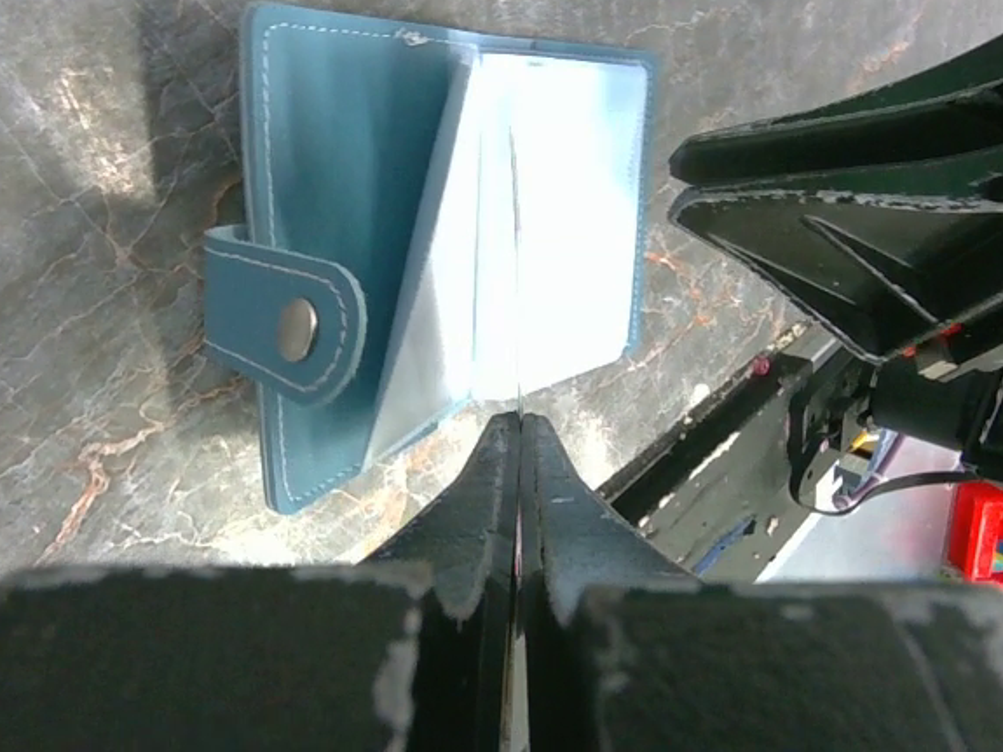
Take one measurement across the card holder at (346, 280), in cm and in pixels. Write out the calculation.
Actual size ≈ 9.3 cm
Opposite edges: (413, 439), (437, 28)
Apparent size = √((437 − 413)² + (439 − 28)²) = 412 px
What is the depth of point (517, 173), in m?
0.201
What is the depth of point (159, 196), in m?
0.153
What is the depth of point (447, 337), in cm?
18.4
